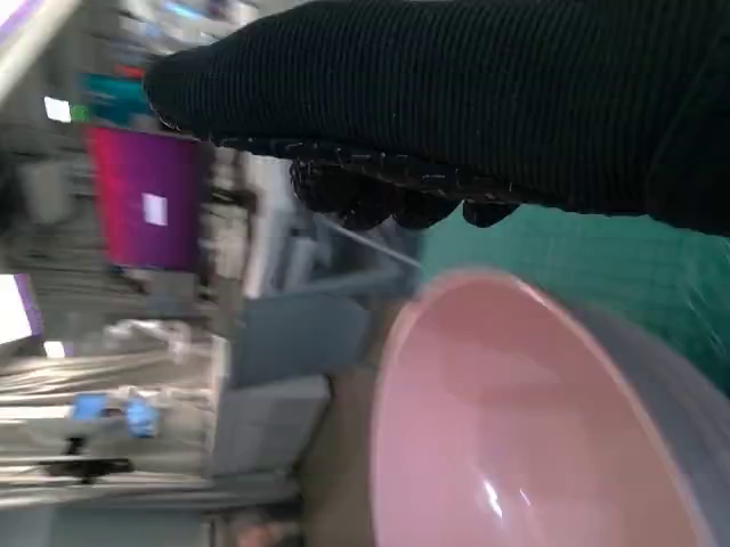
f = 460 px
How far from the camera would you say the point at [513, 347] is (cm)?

19.5 centimeters.

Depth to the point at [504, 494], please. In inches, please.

Estimated at 8.7 inches.

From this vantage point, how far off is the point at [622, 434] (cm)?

Roughly 17.4 centimeters from the viewpoint.

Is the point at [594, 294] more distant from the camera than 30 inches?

no

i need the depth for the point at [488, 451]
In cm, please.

Depth: 22.6 centimeters.

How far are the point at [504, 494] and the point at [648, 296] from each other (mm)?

roughly 135 millimeters

